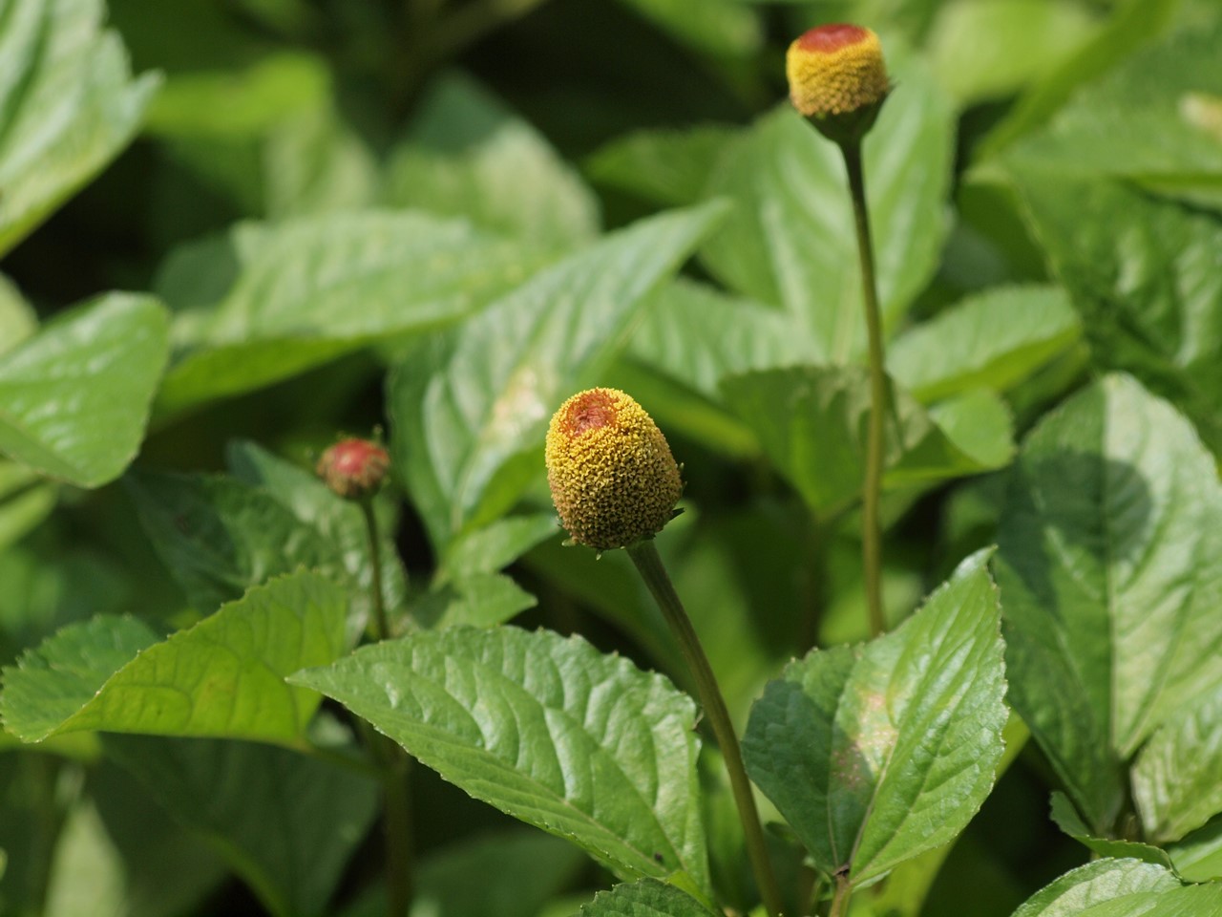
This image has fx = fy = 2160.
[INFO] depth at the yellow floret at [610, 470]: 24 cm
